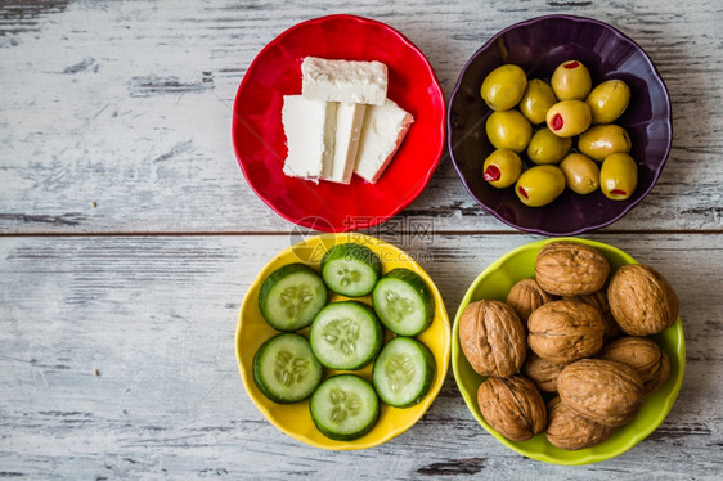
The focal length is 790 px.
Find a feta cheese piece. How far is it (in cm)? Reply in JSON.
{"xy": [344, 81], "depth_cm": 41.5}
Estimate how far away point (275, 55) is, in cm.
42.9
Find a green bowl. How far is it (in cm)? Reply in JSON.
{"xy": [539, 444], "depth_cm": 40.9}
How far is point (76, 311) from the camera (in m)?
0.463
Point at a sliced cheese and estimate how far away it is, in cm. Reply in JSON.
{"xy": [309, 136], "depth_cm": 42.6}
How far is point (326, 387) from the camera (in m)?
0.428
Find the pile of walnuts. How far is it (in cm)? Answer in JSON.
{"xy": [570, 346], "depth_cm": 38.4}
